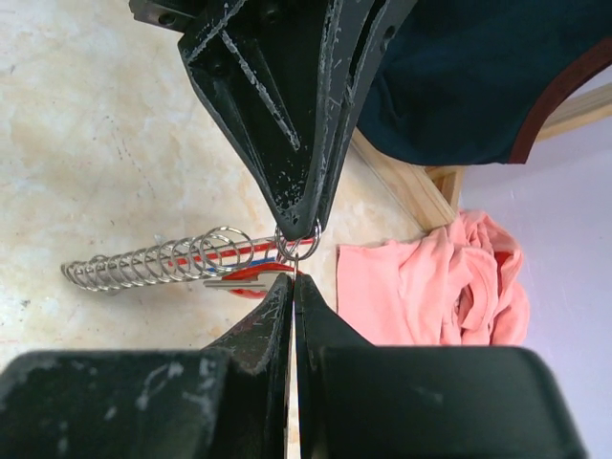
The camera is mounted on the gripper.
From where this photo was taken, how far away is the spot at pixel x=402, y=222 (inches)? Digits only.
20.3
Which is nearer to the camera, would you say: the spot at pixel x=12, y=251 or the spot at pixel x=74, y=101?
spot at pixel x=12, y=251
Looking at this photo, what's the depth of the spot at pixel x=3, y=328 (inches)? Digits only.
8.0
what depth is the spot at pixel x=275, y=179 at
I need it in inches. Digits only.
5.7
